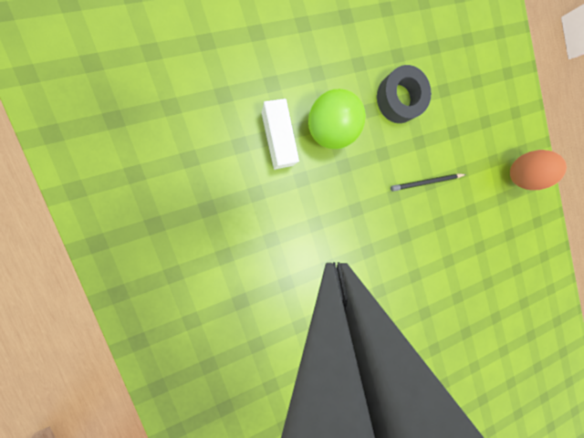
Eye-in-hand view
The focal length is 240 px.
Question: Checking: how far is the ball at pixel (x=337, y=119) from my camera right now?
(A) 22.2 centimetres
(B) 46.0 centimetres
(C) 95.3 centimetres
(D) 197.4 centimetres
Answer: (A)

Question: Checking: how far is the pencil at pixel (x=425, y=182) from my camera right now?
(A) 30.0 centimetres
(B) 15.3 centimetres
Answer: (A)

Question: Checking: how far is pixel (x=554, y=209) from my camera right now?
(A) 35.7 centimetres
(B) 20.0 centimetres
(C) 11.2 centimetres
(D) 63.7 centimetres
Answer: (A)

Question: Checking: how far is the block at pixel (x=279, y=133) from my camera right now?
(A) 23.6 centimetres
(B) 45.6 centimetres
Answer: (A)

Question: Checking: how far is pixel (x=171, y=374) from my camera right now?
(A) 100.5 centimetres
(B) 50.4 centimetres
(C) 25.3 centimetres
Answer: (C)

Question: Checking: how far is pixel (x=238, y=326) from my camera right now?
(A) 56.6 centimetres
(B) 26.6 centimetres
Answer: (B)

